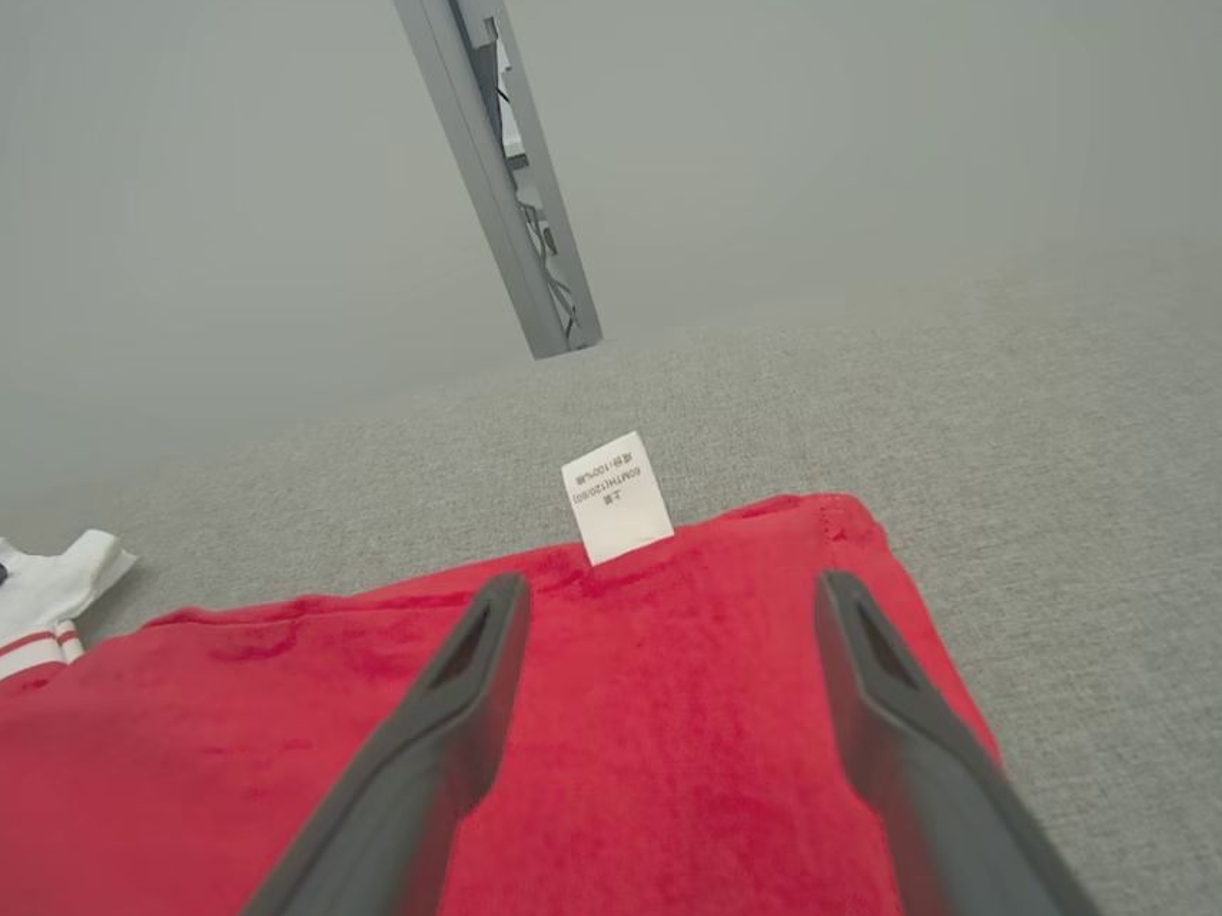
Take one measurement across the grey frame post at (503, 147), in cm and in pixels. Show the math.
Actual size ≈ 7.3 cm
Edges: (457, 163), (543, 134)
Size in pixels = √((543 − 457)² + (163 − 134)²) = 91 px
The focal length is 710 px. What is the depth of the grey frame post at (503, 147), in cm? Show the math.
Distance = focal length × actual size / size in pixels = 710 × 7.3 / 91 = 57.0 cm
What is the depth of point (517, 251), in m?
0.606
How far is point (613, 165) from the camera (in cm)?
57.2
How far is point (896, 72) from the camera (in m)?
0.537
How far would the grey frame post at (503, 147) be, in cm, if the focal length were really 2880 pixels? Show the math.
Distance = focal length × actual size / size in pixels = 2880 × 7.3 / 91 = 231.0 cm
